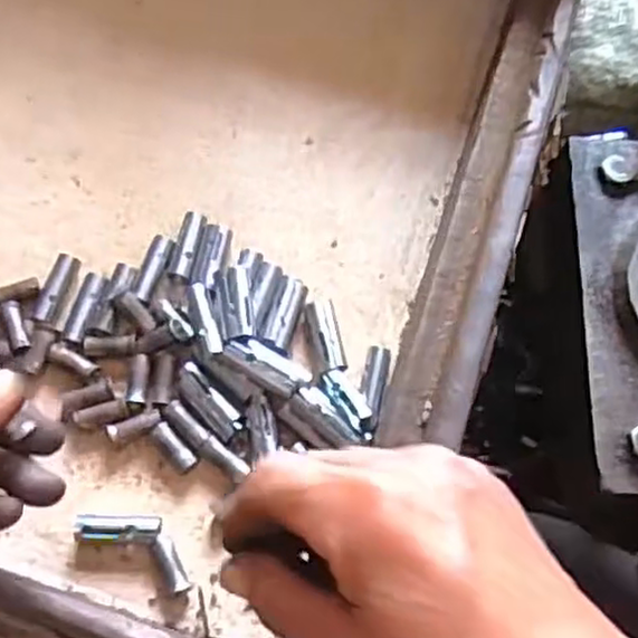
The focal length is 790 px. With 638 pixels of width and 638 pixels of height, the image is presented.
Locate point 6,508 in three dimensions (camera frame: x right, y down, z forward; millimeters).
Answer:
(-106, 64, 269)

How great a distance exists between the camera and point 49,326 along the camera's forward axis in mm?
387

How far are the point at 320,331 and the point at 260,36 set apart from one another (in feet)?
0.665

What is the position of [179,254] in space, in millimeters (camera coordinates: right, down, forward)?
(-71, -33, 402)

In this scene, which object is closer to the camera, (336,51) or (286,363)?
(286,363)

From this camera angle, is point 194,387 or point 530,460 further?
point 530,460

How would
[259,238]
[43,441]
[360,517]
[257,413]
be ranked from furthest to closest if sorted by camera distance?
1. [259,238]
2. [257,413]
3. [43,441]
4. [360,517]

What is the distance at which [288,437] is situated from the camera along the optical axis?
1.215 feet

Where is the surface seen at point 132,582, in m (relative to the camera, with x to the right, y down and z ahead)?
(-0.083, 0.117, 0.350)

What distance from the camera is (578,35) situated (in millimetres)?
470

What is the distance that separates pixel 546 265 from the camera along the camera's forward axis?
1.678 ft

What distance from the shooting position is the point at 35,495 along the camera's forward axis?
27.4cm

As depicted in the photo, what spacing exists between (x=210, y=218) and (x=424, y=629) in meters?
0.274

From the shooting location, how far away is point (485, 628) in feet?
0.634

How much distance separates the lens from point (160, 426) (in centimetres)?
36.7

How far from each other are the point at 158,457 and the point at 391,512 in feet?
0.625

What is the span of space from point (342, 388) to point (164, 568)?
113mm

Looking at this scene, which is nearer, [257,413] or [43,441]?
[43,441]

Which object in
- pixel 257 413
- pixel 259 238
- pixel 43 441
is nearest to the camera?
pixel 43 441

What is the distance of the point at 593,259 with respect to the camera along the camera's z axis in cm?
42.2

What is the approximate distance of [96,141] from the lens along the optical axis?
17.34 inches

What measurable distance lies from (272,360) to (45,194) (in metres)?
0.156

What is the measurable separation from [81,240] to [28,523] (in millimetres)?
143
